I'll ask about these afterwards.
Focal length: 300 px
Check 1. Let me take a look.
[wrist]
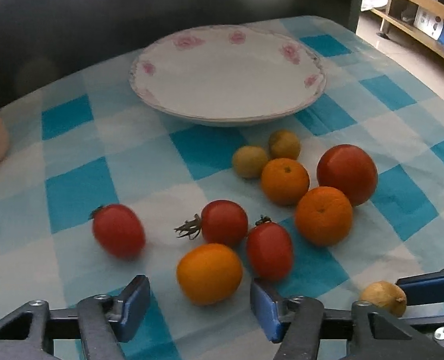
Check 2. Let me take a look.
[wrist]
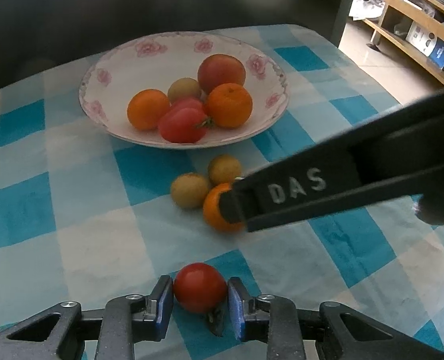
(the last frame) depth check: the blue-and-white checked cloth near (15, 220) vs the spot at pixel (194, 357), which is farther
the blue-and-white checked cloth near (15, 220)
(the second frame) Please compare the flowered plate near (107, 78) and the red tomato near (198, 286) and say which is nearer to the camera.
Looks like the red tomato.
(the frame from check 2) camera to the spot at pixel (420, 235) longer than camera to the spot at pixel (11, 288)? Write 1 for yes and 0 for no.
1
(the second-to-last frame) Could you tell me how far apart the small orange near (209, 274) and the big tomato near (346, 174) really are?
About 108 millimeters.
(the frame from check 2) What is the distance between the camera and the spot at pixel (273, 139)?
Around 256 millimeters.
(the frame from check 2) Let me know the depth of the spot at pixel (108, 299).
The camera is 158 millimeters from the spot at pixel (108, 299).
